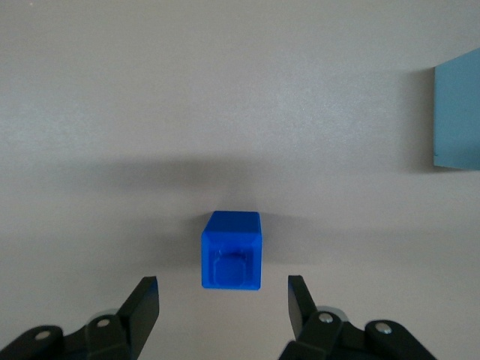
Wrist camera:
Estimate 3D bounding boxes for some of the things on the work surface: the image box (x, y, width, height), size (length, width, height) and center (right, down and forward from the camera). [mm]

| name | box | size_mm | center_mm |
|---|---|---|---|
| blue plastic cube | [202, 211, 60, 79] | [46, 44, 73] | [-5, 54, 247] |

